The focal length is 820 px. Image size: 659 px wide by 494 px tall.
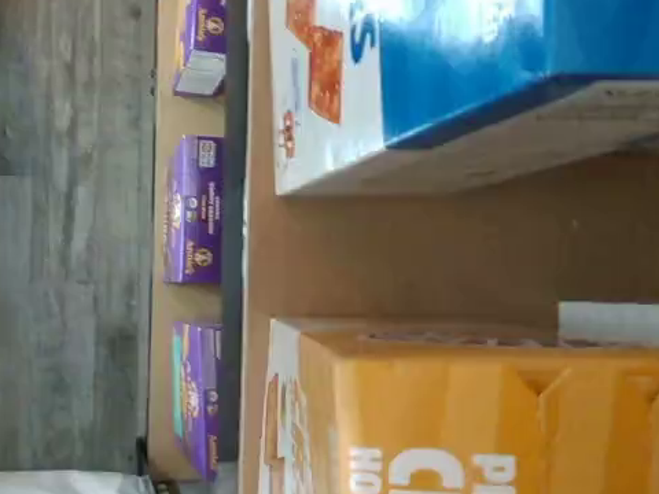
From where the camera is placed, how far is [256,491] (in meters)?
0.318

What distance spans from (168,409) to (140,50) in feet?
1.446

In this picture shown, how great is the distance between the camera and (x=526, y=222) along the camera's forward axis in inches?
14.09

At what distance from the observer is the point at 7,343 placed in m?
0.973

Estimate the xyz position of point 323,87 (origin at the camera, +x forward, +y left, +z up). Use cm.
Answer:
(25.3, 0.2, 4.9)

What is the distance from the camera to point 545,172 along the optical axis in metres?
0.362

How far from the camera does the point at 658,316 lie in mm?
293

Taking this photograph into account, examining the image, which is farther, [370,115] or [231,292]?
[231,292]

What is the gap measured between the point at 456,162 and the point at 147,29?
2.876 feet

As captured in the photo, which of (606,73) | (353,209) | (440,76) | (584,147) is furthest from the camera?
(353,209)

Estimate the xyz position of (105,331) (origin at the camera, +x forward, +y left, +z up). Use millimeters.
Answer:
(1003, 271, -102)

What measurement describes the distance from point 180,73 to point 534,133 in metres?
0.744

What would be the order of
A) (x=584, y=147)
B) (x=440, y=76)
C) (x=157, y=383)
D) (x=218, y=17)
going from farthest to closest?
(x=157, y=383) > (x=218, y=17) > (x=584, y=147) > (x=440, y=76)

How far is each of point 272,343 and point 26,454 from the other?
77.5 centimetres

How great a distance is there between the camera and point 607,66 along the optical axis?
0.127 metres

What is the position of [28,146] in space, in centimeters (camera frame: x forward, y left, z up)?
(99.0, 35.8, 12.0)

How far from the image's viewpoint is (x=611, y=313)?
32.2 centimetres

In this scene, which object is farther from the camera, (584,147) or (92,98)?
(92,98)

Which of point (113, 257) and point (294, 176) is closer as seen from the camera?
point (294, 176)

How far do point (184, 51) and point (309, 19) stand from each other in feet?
1.984

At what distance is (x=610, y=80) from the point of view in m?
0.131

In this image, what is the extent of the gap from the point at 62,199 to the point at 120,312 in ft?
0.497

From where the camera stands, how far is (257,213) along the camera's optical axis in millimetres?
327
